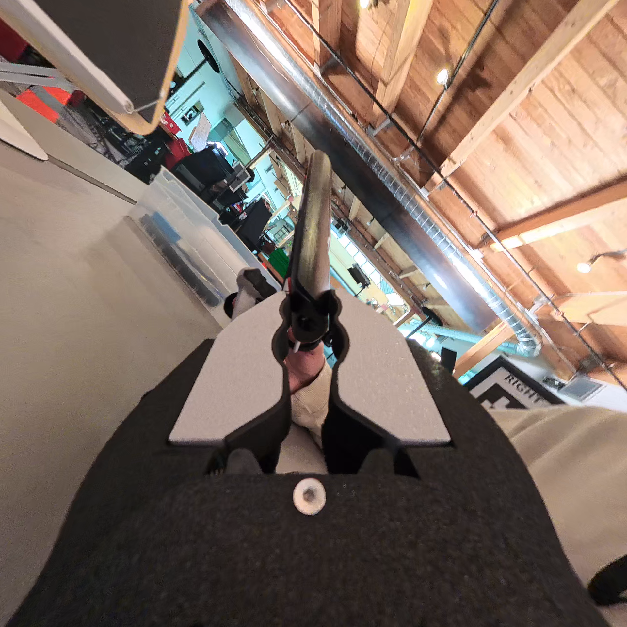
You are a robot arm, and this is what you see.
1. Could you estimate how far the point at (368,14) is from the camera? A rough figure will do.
Around 3.1 meters.
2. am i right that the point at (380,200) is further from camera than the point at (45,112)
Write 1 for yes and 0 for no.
1
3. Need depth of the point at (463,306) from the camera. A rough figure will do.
Estimated at 4.4 meters.
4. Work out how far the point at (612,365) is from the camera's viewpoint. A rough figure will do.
About 3.8 meters.
